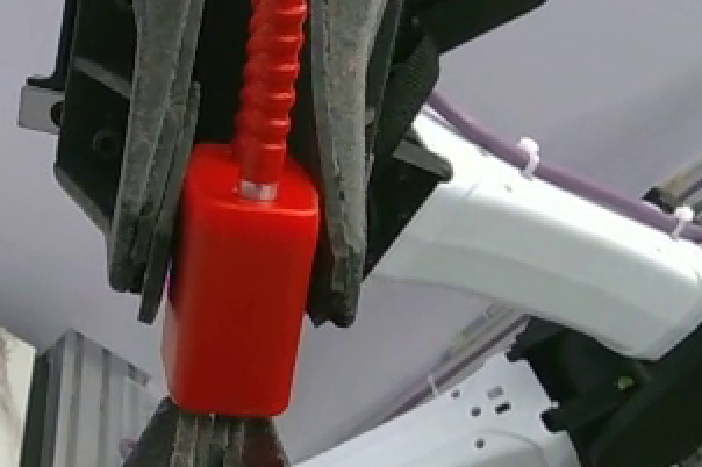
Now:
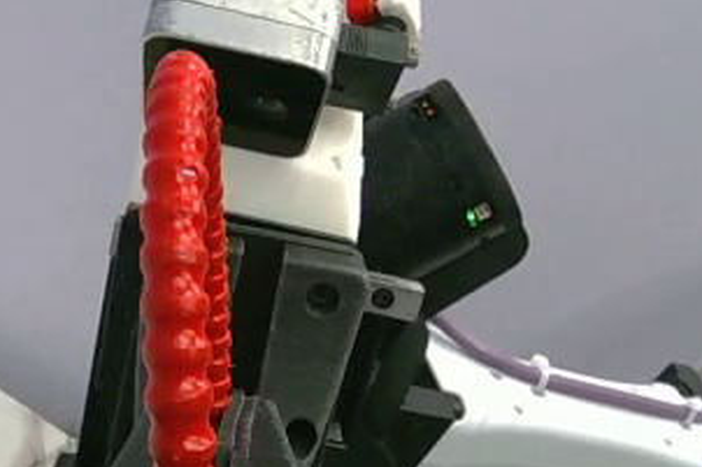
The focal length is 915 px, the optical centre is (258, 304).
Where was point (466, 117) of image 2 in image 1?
moved
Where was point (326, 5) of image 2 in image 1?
moved
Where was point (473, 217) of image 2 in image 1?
moved
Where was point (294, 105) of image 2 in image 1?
moved
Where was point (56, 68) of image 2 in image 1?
out of view
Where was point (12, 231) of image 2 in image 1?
out of view
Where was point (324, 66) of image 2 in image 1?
out of view
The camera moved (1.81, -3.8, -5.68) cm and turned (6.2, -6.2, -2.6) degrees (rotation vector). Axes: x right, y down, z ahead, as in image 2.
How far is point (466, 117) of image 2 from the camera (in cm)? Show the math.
Same point in image 1: it moved, so can't triangulate
Depth ≈ 29.2 cm
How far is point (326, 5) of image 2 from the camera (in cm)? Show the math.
Same point in image 1: it moved, so can't triangulate
Depth ≈ 19.8 cm
